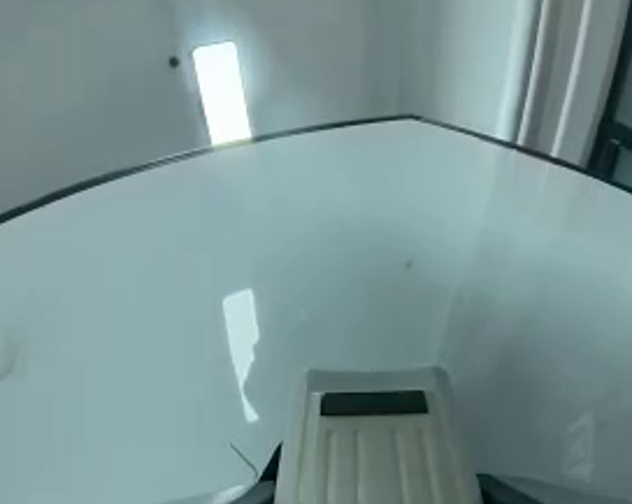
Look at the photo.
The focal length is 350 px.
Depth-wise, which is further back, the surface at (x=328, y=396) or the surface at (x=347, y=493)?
The surface at (x=328, y=396), I'd say.
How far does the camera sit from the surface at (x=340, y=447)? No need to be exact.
Estimated at 4 inches.
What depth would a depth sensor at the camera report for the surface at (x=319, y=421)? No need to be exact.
Approximately 4 inches.
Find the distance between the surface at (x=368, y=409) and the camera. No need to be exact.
Roughly 4 inches from the viewpoint.
